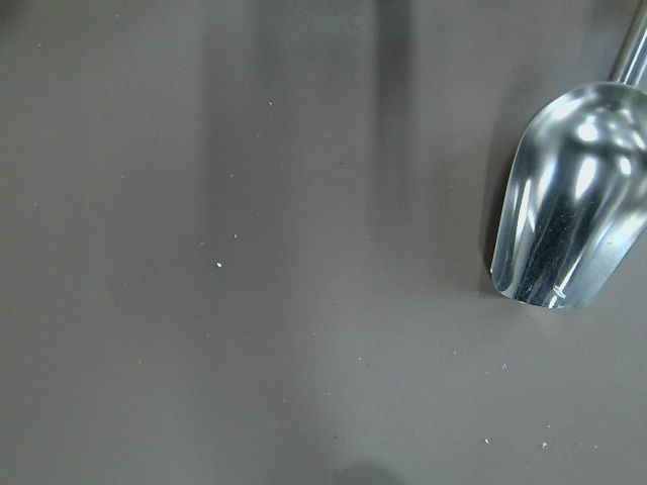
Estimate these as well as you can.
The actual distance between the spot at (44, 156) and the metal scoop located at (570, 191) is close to 35.9 cm.
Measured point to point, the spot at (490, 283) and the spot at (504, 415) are 9.4 cm apart.
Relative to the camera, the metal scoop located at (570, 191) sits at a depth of 30.0 cm.
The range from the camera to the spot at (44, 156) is 33.2 cm.
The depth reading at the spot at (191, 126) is 32.9 cm.
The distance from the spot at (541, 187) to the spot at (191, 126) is 23.9 cm.
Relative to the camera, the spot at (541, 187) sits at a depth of 30.1 cm.
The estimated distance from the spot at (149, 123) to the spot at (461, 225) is 23.1 cm.
